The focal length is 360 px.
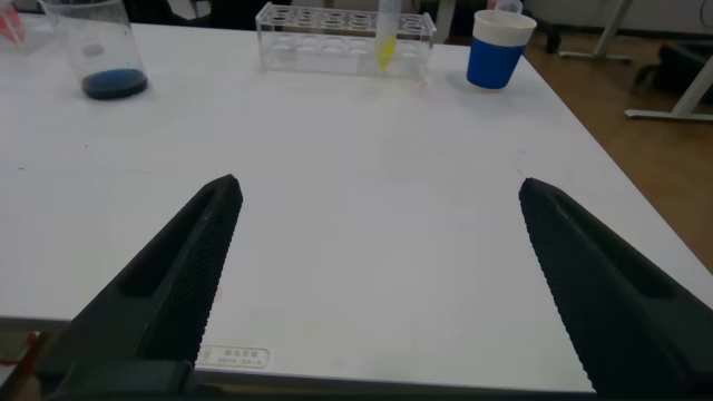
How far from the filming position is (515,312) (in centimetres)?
25.4

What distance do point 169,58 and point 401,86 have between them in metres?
0.345

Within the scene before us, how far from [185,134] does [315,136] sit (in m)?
0.141

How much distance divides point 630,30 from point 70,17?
164.00 inches

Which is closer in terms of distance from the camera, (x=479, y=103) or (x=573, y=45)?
(x=479, y=103)

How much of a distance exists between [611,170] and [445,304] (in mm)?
268

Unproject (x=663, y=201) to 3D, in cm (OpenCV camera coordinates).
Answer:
(129.9, -1.3, 150.0)

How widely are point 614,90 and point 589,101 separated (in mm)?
308

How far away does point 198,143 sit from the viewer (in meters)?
0.380

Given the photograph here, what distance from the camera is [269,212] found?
31.1 centimetres

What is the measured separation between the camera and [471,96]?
1.615 feet

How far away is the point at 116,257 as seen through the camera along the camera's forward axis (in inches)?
10.53

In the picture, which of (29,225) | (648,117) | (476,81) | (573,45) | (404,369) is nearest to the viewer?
(404,369)

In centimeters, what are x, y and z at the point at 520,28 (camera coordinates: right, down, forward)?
(20.6, -21.7, 44.3)

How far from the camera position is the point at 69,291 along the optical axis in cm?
24.4

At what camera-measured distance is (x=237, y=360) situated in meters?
0.218

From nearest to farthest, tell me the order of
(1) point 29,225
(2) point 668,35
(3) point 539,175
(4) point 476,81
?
(1) point 29,225 → (3) point 539,175 → (4) point 476,81 → (2) point 668,35

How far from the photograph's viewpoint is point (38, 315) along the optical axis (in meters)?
0.228

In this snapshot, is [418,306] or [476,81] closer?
[418,306]

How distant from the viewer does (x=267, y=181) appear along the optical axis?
0.341 meters

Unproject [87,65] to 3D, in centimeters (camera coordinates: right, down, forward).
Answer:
(-29.7, -15.5, 39.9)

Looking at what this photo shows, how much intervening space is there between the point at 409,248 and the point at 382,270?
0.103ft

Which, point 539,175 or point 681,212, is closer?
point 539,175
